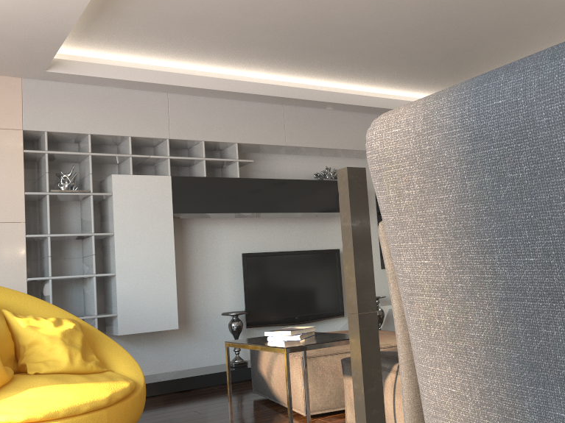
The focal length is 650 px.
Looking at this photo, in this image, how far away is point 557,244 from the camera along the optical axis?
36cm

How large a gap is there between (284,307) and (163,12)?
9.79 feet

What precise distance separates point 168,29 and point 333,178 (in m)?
2.41

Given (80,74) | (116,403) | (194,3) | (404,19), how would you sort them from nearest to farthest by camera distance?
(116,403) → (194,3) → (404,19) → (80,74)

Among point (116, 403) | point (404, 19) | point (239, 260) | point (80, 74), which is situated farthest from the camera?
point (239, 260)

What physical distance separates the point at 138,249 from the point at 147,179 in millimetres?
578

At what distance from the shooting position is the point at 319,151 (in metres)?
6.52

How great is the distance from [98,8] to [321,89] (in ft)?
8.31

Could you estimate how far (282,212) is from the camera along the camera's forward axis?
239 inches

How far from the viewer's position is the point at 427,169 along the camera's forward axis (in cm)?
43

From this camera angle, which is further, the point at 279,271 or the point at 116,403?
the point at 279,271

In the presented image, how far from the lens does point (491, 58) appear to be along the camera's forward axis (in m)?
5.72

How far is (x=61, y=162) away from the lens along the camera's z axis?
18.0ft

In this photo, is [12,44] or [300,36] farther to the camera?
[300,36]

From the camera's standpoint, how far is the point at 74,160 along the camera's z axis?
5455 millimetres

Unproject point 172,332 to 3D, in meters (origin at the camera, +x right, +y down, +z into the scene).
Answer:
(-0.96, 1.06, 5.80)

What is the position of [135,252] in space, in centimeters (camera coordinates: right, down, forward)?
(-118, 33, 534)

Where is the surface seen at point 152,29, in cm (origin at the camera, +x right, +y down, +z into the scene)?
(-93, -131, 473)

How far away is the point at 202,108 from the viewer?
5.79 metres

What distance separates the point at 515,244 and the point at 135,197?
5.19 meters

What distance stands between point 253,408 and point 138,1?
277 centimetres

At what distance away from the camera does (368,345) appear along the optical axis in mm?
2508

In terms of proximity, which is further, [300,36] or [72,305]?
[72,305]
